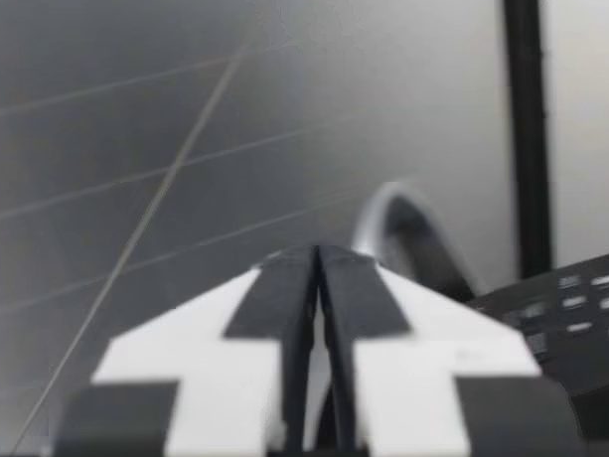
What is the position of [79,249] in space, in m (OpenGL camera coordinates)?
(-0.126, -0.012, -0.361)

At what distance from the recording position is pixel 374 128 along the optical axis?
377 millimetres

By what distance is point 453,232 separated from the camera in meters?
0.412

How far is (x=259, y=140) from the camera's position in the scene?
1.175 ft

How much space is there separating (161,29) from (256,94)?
6.0cm

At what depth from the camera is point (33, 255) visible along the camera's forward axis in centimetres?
35.8

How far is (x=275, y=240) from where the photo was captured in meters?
0.391

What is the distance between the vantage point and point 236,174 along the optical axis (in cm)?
36.2

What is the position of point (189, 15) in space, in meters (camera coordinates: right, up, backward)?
(-0.058, 0.108, -0.322)

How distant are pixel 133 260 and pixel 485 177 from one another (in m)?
0.224

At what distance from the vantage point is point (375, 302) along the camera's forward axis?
0.081 meters

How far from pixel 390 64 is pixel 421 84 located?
2.5cm

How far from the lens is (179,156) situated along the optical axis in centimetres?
34.8

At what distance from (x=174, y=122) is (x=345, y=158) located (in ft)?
0.335

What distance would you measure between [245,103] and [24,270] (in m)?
0.155

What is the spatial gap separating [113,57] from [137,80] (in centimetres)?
1.6

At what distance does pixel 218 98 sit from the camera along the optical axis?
34.2 centimetres

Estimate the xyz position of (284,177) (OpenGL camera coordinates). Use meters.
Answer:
(-0.012, 0.030, -0.372)
